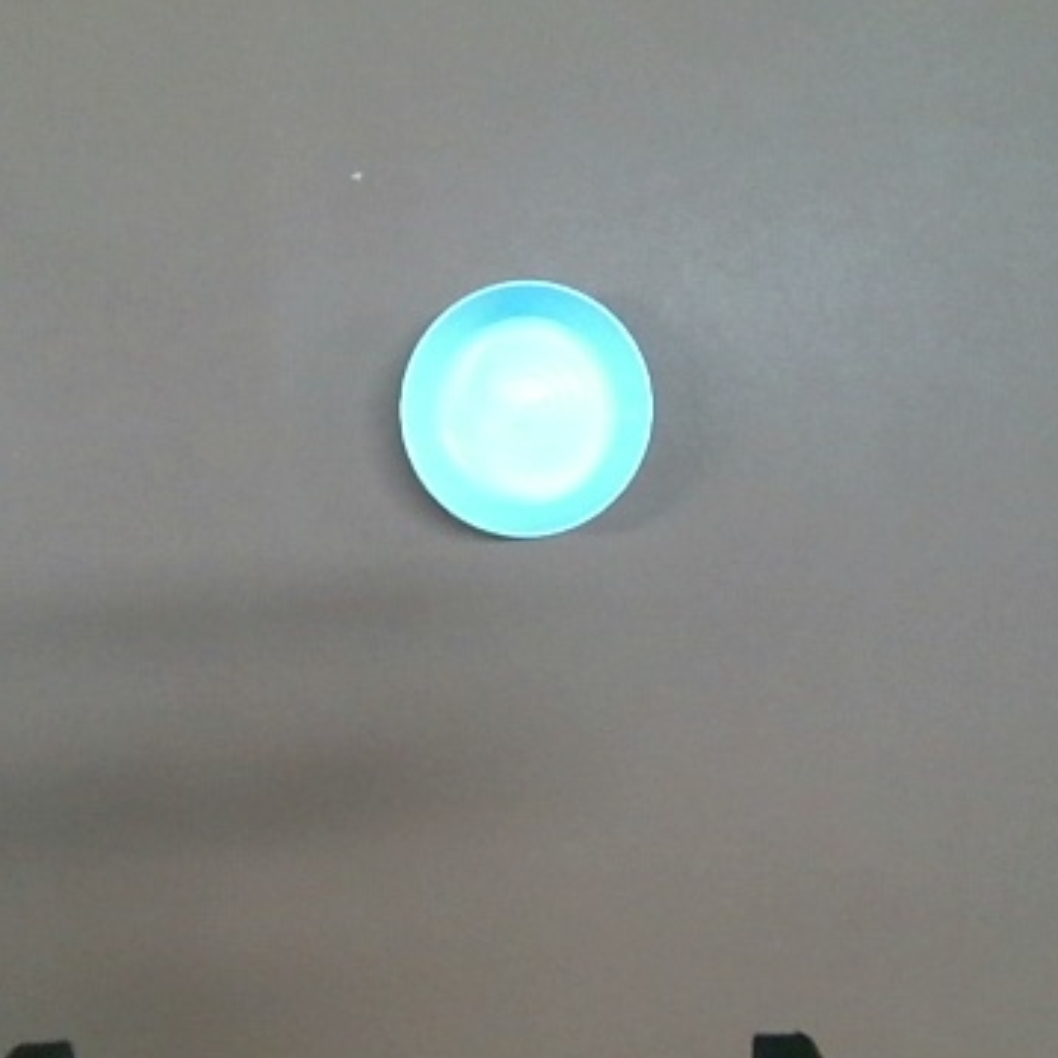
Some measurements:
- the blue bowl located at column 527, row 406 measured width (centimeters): 12.4
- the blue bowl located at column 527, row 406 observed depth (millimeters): 577
